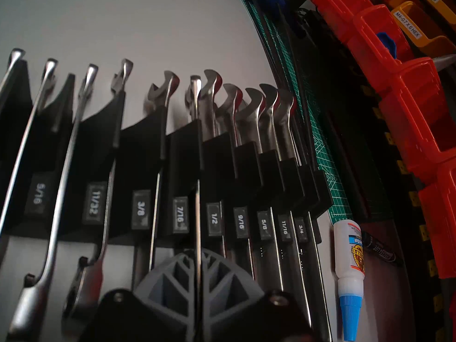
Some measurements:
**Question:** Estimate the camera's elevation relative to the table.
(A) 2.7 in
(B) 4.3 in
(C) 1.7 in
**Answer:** (B)

